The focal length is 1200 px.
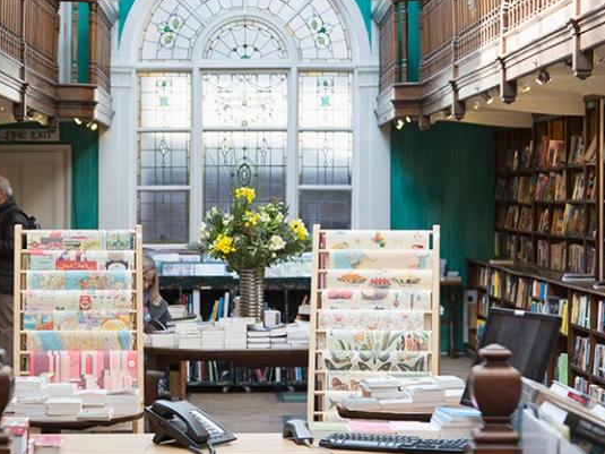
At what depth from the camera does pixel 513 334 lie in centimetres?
470

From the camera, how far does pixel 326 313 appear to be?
6.08m

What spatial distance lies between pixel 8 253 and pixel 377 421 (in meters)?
5.42

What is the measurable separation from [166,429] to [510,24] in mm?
5090

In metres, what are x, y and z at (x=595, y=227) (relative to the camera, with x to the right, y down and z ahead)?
(2.46, 0.00, 10.22)

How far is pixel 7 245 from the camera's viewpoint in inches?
381

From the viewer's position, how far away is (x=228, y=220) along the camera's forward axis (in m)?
8.20

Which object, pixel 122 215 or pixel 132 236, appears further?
pixel 122 215

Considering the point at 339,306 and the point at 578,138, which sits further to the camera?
the point at 578,138

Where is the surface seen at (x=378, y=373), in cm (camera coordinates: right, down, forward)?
(38, 73, 605)

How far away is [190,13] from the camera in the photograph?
552 inches

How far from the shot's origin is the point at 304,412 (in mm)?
10128

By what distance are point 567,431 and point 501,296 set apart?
31.1 ft

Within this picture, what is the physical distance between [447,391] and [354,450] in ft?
4.58

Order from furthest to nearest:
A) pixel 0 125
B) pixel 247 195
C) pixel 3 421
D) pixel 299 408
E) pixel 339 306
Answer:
pixel 0 125 → pixel 299 408 → pixel 247 195 → pixel 339 306 → pixel 3 421

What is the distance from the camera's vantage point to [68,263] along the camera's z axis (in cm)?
613

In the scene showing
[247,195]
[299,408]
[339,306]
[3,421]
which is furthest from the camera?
[299,408]

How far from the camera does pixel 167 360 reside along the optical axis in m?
7.45

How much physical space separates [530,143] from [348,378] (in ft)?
23.0

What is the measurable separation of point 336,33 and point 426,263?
325 inches

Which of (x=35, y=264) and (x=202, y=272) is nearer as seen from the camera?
(x=35, y=264)

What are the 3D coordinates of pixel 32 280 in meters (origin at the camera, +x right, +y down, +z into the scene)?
(-1.39, 0.27, 6.10)

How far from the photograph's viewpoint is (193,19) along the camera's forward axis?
14.0 meters
